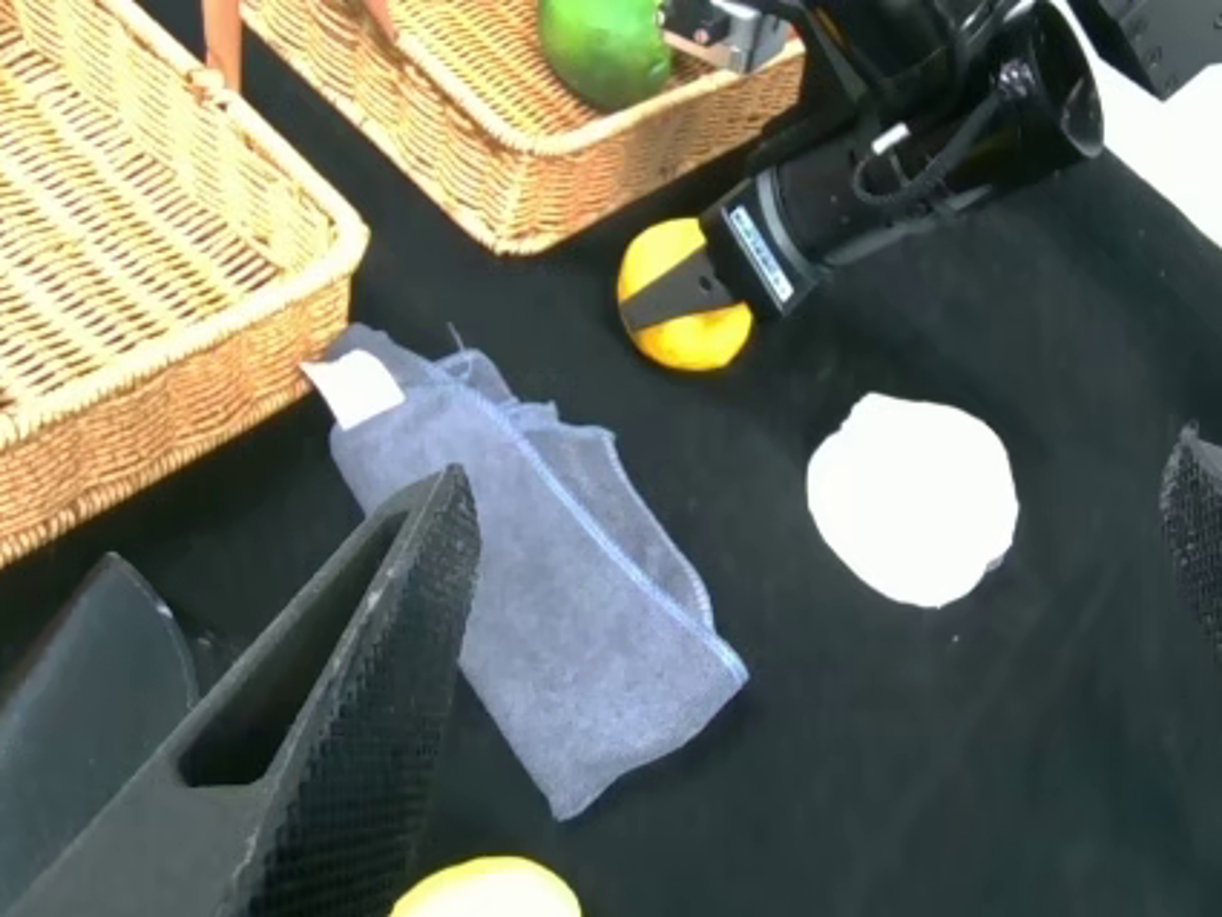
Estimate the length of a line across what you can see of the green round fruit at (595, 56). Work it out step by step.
True span ≈ 6.8 cm
Edges: (544, 56), (671, 56)
Apparent span = 671 − 544 = 127 px
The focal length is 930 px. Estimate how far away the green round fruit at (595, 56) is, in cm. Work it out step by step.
Distance from the camera = focal length × true span / apparent span = 930 × 6.8 / 127 = 49.8 cm
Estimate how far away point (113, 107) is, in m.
0.39
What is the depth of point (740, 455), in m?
0.45
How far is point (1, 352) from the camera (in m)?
0.33
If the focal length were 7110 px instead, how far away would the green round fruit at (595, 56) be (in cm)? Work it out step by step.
Distance from the camera = focal length × true span / apparent span = 7110 × 6.8 / 127 = 380.7 cm
